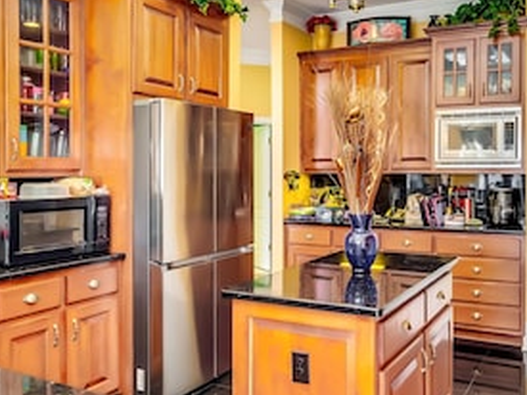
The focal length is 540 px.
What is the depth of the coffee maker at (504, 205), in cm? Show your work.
Endpoints: (504, 187), (504, 228)
Physical span ~ 33.8 cm
Span in the image = 228 - 187 = 41 px
Depth = focal length * physical span / span in the image = 540 * 33.8 / 41 = 445.2 cm
